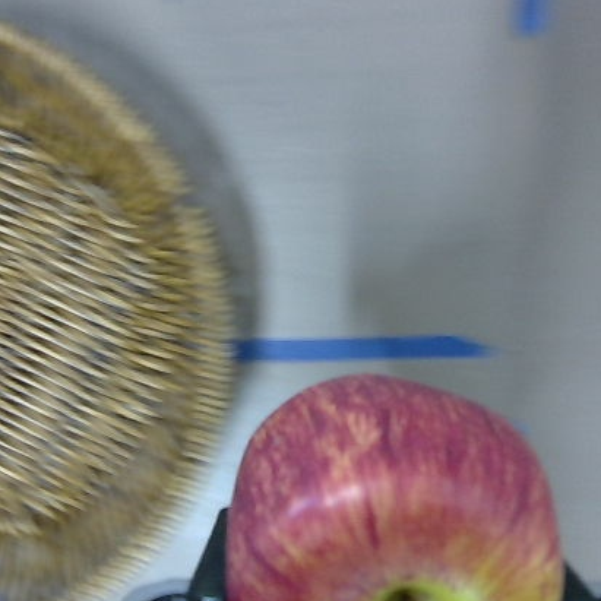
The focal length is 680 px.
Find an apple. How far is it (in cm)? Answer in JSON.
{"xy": [392, 543], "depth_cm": 10.5}
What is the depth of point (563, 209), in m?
0.281
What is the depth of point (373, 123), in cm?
27.8
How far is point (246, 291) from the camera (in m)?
0.300
